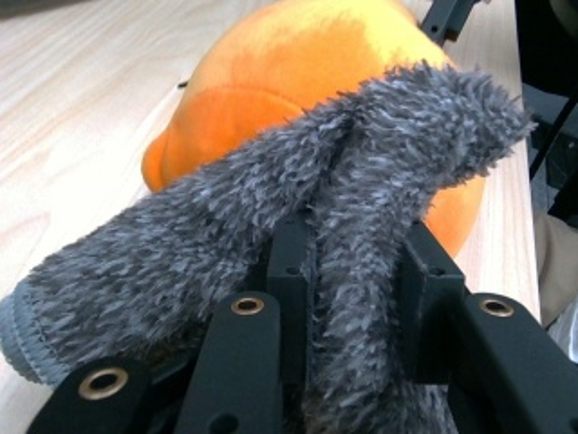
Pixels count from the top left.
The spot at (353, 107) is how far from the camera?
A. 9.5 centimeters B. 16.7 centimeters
A.
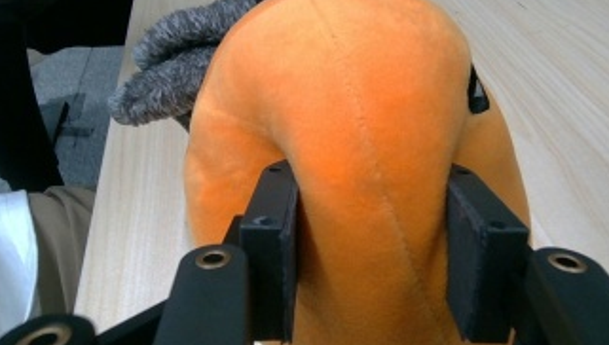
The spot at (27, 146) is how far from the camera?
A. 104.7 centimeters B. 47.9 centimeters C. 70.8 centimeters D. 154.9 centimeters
B.
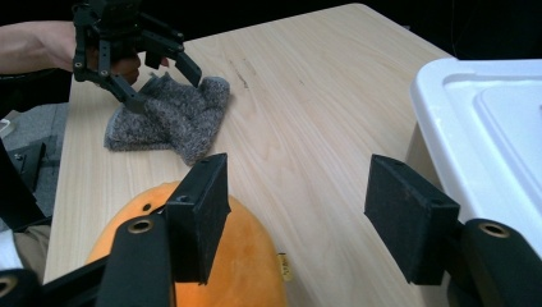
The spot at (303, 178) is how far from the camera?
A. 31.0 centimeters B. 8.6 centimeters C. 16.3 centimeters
A.
